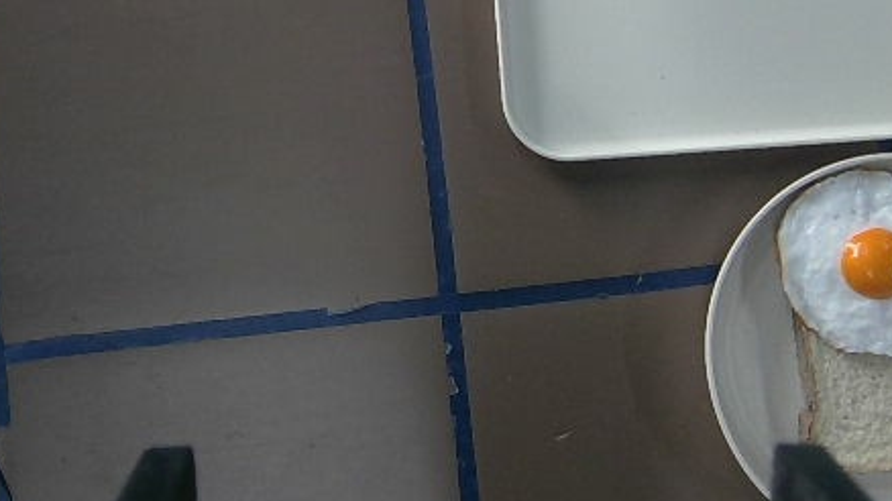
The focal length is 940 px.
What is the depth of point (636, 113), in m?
0.502
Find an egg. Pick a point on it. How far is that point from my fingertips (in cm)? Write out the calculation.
Where the fingertips would meet: pixel (475, 469), depth ~ 16.0 cm
Egg: pixel (870, 251), depth ~ 46.0 cm
Ahead = object depth - fingertip depth = 46.0 - 16.0 = 30.0 cm
Right of the fingertips ~ 21.5 cm
Down from the fingertips ~ 0.3 cm
Total distance = sqrt(ahead**2 + right**2 + down**2) = sqrt(30.0**2 + 21.5**2 + 0.3**2) = 36.9 cm
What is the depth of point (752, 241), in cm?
47.9
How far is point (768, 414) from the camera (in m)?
0.482
